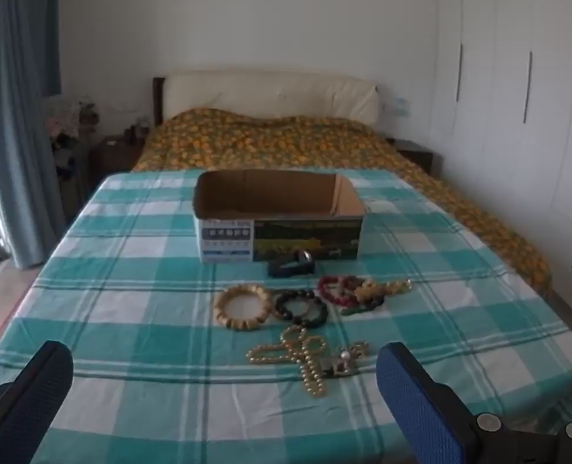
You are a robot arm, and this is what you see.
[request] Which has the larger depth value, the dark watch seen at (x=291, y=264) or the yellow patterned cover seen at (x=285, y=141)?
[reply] yellow patterned cover
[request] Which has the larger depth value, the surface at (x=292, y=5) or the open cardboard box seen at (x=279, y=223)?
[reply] surface at (x=292, y=5)
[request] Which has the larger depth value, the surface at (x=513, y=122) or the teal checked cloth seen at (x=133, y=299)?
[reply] surface at (x=513, y=122)
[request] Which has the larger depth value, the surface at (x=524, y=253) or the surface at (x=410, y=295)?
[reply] surface at (x=524, y=253)
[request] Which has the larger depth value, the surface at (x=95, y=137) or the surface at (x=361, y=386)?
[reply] surface at (x=95, y=137)
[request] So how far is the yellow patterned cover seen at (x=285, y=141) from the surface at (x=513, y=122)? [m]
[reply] 1.65
